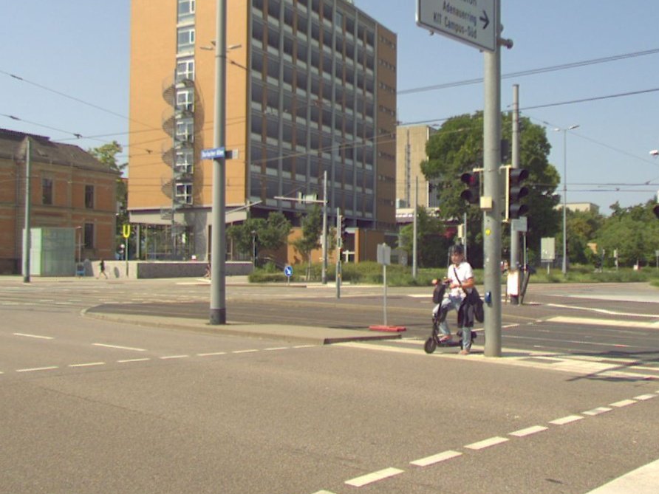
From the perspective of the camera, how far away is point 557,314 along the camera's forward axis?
21.2 metres

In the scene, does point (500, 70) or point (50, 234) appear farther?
point (50, 234)

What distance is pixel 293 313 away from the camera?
23.1 metres

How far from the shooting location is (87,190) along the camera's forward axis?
259ft

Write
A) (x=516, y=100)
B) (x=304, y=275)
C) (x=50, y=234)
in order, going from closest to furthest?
(x=516, y=100) < (x=50, y=234) < (x=304, y=275)

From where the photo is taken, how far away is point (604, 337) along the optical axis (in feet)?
52.2

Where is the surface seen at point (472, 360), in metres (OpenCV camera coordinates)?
(2.15, 1.66, 11.15)

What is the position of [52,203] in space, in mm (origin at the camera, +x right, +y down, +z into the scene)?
(-27845, -4229, 73766)

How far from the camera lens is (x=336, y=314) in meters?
22.4

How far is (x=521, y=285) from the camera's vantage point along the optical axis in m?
26.6

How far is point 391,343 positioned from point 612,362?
389cm

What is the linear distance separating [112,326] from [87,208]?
65.9m

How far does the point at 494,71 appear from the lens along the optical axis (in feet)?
38.9

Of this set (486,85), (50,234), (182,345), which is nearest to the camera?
(486,85)

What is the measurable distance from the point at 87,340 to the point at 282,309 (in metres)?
11.9

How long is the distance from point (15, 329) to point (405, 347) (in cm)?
855

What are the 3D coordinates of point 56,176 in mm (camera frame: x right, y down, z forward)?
(-27664, -6886, 74288)

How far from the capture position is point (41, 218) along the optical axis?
72.3m

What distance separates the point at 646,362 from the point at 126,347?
8.25 m

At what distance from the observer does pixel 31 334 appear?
1467 cm

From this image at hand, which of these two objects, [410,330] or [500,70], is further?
[410,330]

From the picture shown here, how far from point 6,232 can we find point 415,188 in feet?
136

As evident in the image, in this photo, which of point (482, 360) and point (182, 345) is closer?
point (482, 360)
